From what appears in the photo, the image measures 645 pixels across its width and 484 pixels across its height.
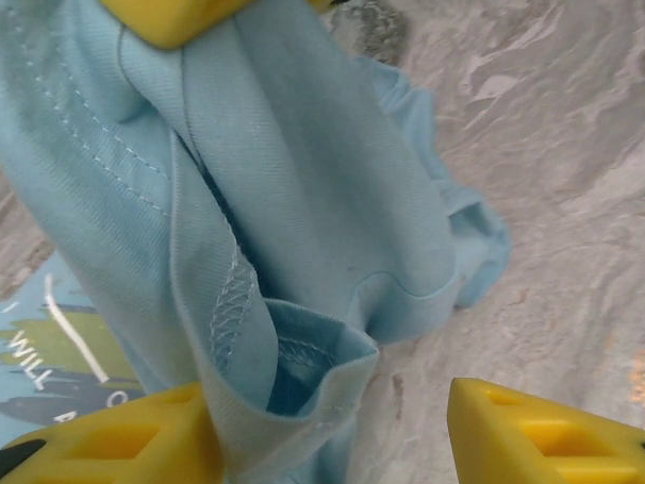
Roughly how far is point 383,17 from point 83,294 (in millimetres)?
339

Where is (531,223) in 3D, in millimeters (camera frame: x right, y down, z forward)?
(129, -11, 252)

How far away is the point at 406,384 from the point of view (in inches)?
8.93

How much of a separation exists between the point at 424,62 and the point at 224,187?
1.038 feet

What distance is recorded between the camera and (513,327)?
22.7 centimetres

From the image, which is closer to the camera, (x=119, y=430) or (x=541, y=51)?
(x=119, y=430)

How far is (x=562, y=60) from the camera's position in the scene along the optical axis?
0.308 metres

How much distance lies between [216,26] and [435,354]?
0.207 m

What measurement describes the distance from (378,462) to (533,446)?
171 millimetres

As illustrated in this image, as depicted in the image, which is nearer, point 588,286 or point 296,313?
point 296,313

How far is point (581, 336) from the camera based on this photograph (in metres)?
0.216

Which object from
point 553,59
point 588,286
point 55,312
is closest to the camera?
point 588,286

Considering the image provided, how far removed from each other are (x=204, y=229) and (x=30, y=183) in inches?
1.11

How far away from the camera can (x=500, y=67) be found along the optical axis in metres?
0.319

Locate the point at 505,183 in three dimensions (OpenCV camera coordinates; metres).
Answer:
(0.120, -0.038, 0.270)

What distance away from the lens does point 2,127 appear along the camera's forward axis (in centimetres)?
6.5

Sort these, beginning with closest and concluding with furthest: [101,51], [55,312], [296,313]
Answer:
[101,51], [296,313], [55,312]

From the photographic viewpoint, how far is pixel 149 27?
63mm

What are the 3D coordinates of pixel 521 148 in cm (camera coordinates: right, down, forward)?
(13.5, -6.4, 28.0)

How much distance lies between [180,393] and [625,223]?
10.28 inches

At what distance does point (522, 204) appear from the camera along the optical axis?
0.260 meters

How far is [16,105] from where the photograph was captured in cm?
6.5

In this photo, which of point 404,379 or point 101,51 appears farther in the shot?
point 404,379
